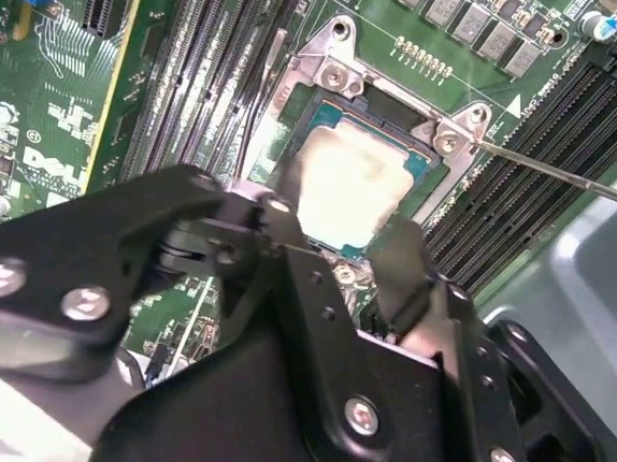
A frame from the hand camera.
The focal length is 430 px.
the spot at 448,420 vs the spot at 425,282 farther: spot at 425,282
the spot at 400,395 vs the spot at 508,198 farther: spot at 508,198
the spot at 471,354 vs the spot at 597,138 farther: spot at 597,138
